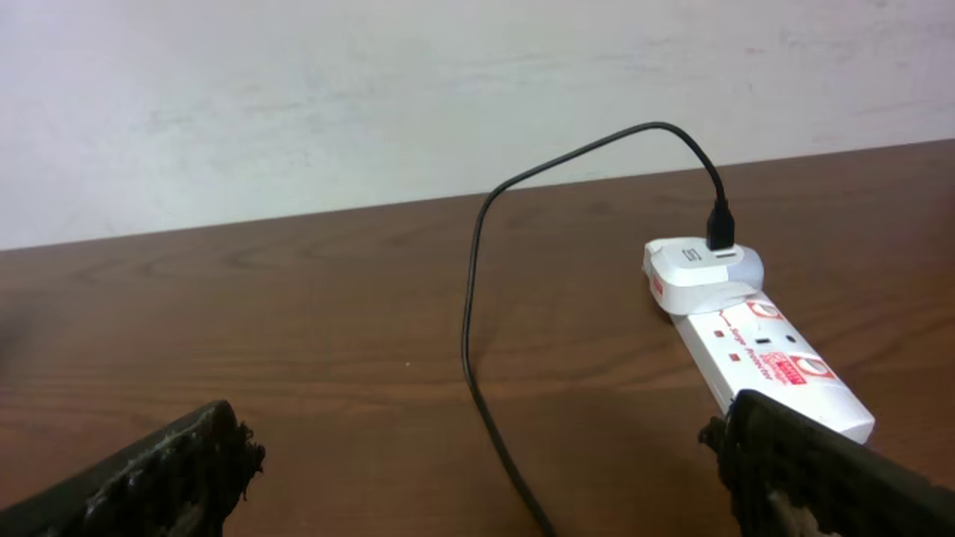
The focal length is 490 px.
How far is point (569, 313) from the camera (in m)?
0.38
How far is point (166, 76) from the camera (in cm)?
55.9
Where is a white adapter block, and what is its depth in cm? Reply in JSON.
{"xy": [751, 351], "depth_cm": 29.7}
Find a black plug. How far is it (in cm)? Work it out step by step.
Pixel: (721, 225)
Opposite edges: (720, 200), (720, 249)
Span in the image = 249 - 200 = 49 px
Physical span ~ 3.4 cm
Depth = focal length * physical span / span in the image = 490 * 3.4 / 49 = 34.0 cm
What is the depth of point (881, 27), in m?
0.49
